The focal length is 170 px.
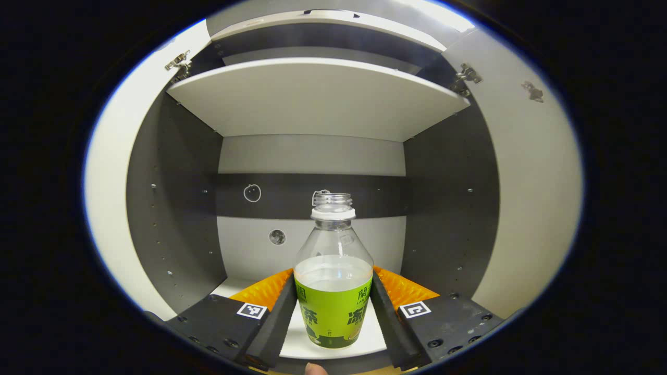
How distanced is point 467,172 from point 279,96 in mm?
354

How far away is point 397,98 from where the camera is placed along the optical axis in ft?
0.742

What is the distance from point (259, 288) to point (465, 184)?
329 millimetres

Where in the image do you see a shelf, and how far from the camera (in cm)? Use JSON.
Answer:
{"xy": [318, 96], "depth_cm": 23.7}

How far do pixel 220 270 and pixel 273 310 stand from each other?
0.393m

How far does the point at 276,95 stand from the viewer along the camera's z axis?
0.733ft

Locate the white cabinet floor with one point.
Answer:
(297, 338)

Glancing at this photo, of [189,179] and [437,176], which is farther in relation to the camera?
[437,176]

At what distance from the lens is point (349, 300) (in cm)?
9.2

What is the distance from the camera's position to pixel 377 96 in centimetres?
22.9

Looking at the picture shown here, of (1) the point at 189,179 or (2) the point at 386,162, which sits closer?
(1) the point at 189,179

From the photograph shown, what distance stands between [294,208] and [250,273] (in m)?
0.241

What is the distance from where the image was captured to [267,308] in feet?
0.224

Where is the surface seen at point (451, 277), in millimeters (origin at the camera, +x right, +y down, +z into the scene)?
(230, 194, 219)

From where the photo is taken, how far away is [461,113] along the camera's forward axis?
209 millimetres

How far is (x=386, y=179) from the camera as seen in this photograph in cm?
41.7

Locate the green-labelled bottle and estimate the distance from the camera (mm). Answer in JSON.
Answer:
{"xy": [333, 281], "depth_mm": 94}

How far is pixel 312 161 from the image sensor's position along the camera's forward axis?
15.56 inches

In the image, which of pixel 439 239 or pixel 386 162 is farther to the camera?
pixel 386 162

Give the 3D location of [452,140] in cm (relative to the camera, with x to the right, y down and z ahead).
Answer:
(23.3, -10.9, 25.0)
